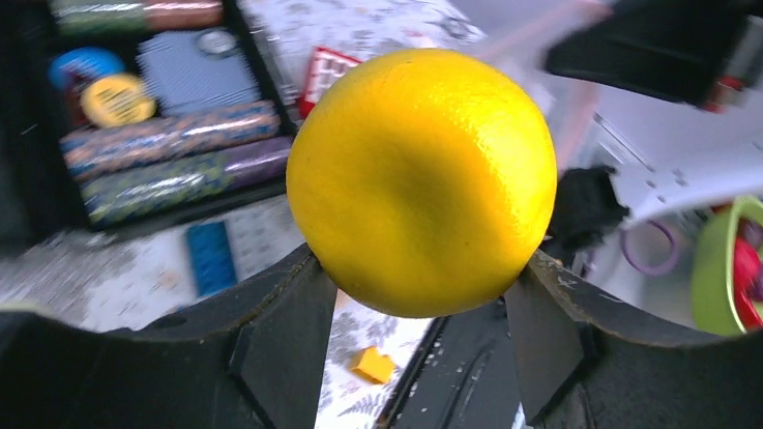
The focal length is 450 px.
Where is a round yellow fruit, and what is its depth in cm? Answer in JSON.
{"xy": [422, 160], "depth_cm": 10.5}
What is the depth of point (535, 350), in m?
0.102
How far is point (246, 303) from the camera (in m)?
0.084
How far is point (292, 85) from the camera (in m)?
0.519
